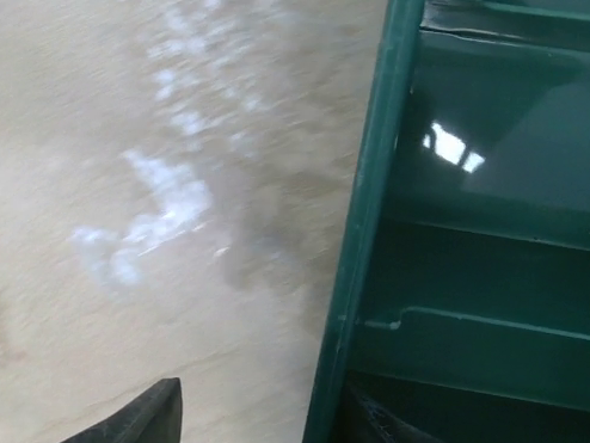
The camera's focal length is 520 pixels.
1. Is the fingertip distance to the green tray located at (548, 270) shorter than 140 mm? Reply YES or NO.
YES
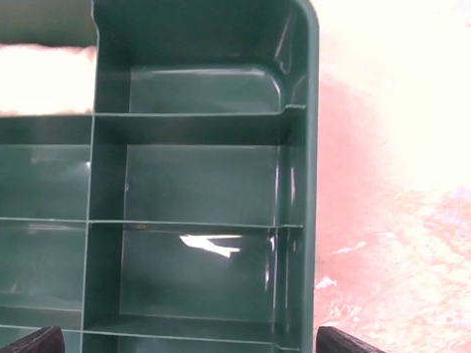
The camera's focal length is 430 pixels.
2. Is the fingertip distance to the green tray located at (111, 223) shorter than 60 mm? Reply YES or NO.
NO
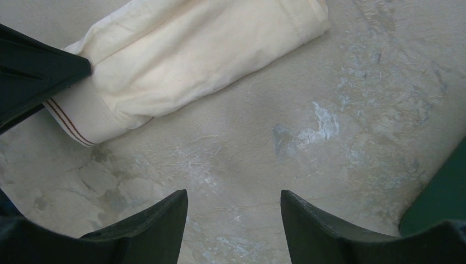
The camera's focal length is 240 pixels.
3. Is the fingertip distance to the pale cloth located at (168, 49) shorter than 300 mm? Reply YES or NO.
YES
